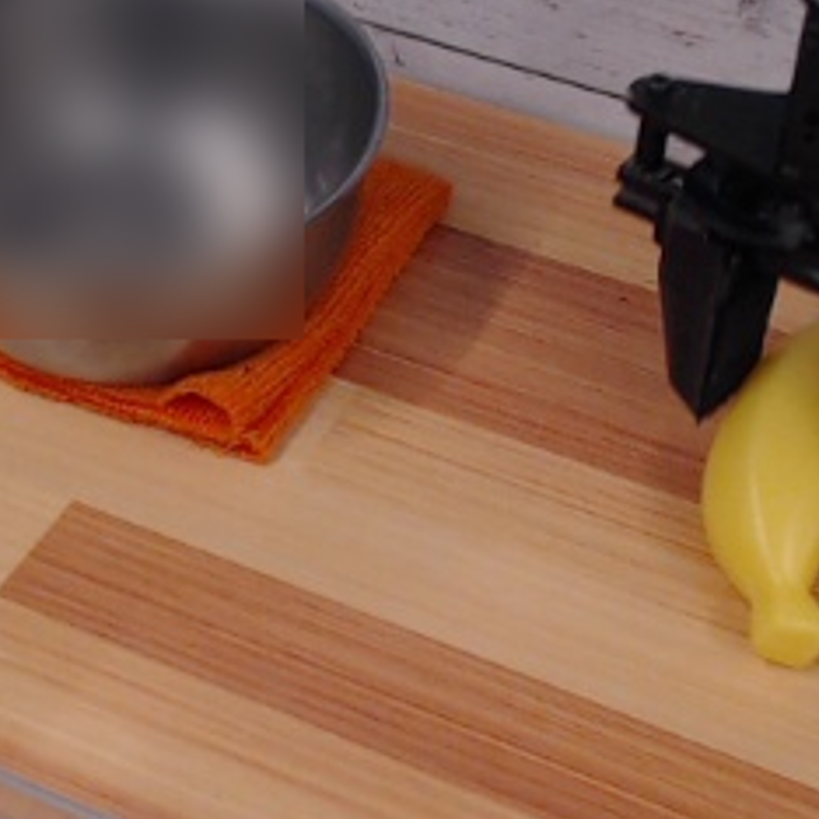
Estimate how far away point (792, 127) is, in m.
0.401
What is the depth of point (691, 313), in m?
0.438
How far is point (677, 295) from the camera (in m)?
0.438
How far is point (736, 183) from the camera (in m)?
0.425
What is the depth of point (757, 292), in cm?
45.1
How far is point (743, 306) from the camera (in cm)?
44.8
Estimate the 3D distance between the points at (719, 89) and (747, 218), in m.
0.027
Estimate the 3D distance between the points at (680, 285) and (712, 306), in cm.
0.8
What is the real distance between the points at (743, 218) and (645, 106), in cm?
3.0
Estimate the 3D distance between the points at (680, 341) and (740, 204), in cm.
3.2
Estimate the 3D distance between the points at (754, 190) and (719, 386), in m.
0.046
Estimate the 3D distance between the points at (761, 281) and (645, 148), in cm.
3.9
